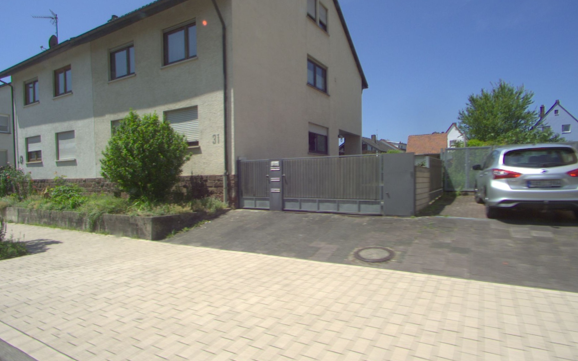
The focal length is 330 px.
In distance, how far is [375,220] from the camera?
766cm

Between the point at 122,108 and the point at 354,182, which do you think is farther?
the point at 122,108

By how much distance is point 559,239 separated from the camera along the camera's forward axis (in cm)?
566

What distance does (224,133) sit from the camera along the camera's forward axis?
33.8ft

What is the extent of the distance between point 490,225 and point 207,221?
6716 mm

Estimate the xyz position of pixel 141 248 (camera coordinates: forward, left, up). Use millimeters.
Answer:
(6974, 3186, -1407)

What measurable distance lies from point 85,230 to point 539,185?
36.5ft

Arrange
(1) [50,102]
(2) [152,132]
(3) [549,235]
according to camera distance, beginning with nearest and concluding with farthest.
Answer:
(3) [549,235] → (2) [152,132] → (1) [50,102]

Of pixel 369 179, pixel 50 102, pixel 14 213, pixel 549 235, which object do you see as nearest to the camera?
pixel 549 235

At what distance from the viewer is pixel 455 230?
21.4 ft

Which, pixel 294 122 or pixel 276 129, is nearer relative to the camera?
pixel 276 129

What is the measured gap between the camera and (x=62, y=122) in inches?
612

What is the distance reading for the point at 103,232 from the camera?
29.1 feet

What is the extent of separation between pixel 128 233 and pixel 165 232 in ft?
3.50

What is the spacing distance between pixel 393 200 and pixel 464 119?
985 inches

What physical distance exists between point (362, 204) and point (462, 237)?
2.53 m

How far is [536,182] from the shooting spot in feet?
20.7

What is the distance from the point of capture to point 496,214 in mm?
6916

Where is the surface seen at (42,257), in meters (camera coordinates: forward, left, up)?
(6.37, 4.92, -1.47)

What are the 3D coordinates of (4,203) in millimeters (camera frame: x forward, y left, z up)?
(12303, 10946, -852)

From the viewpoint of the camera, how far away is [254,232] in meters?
7.66

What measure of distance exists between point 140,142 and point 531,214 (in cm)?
982

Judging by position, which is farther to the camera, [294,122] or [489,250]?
[294,122]
